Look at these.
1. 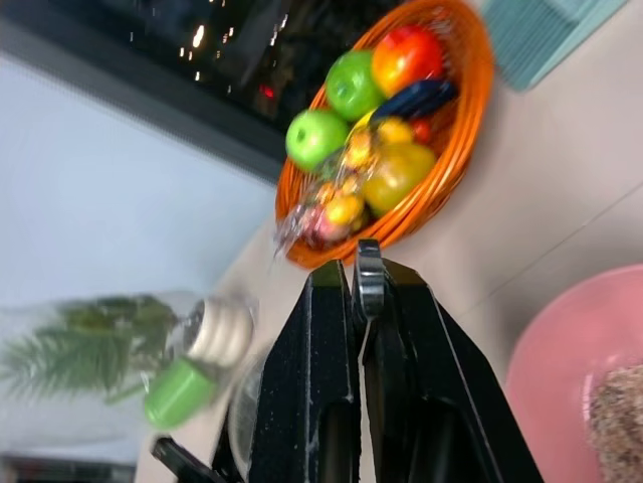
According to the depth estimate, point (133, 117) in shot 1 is 0.705 m from the camera.
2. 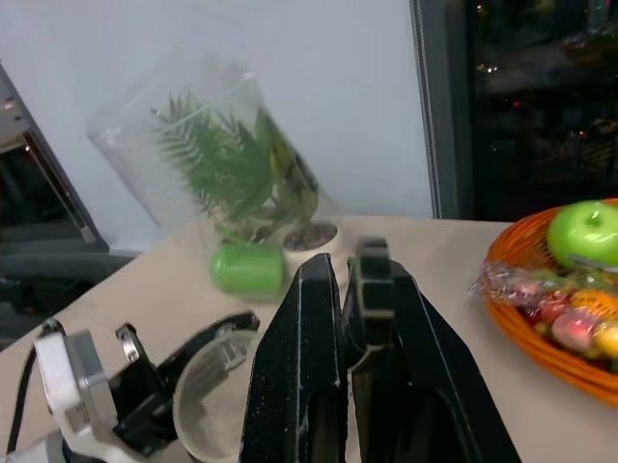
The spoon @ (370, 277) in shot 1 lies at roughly 0.071 m from the camera.
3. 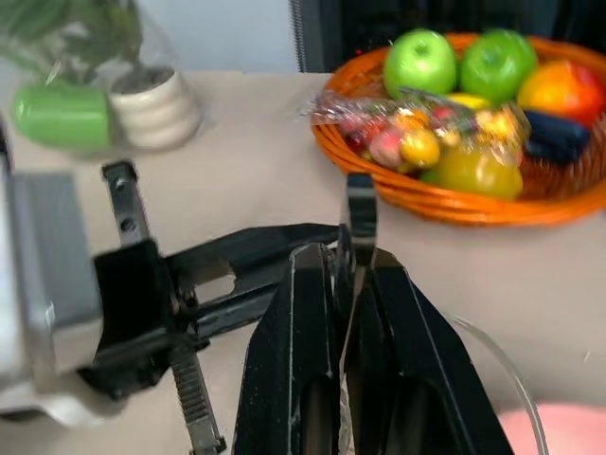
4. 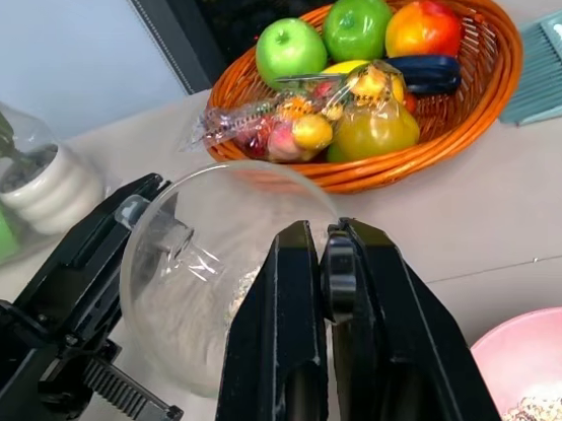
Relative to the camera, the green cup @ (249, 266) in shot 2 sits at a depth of 0.473 m.
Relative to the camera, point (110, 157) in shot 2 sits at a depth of 0.412 m.
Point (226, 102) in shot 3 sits 0.515 m from the camera.
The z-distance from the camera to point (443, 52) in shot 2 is 0.638 m.
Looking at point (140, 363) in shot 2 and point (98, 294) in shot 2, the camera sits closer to point (140, 363) in shot 2.
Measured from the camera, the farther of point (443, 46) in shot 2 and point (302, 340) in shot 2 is point (443, 46) in shot 2.
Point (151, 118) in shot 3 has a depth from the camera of 0.421 m.
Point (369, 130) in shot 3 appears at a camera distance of 0.313 m.
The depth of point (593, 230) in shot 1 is 0.243 m.
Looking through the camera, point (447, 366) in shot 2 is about 0.062 m away.
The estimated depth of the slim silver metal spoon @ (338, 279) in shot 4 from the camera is 0.069 m.
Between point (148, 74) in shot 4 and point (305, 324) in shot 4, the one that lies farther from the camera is point (148, 74) in shot 4.
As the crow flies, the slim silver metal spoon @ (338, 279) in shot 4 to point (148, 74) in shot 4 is 0.746 m.
